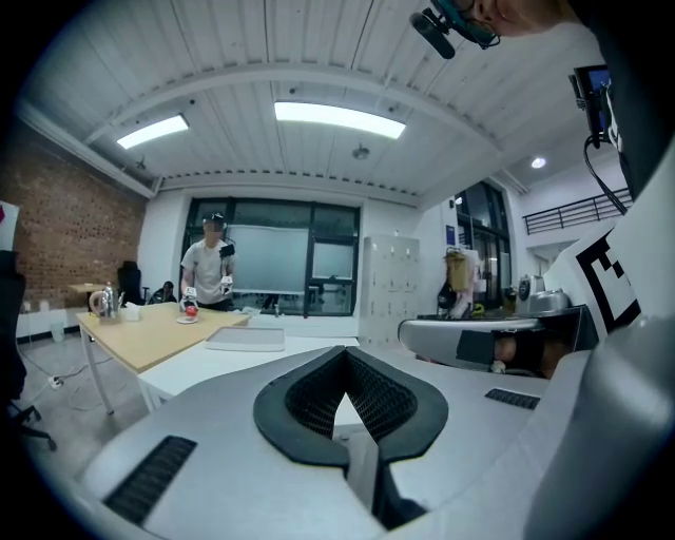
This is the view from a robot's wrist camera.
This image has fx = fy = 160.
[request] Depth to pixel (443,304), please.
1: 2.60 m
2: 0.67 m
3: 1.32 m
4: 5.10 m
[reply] 1
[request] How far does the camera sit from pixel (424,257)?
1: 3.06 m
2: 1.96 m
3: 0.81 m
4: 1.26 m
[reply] 1
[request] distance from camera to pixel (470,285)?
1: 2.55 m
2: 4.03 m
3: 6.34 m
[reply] 1
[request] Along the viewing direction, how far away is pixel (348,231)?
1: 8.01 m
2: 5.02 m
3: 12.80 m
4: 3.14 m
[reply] 4
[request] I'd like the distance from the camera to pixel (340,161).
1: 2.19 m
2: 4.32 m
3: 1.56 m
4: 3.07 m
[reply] 1
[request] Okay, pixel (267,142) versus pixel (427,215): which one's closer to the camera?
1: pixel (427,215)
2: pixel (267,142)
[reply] 2
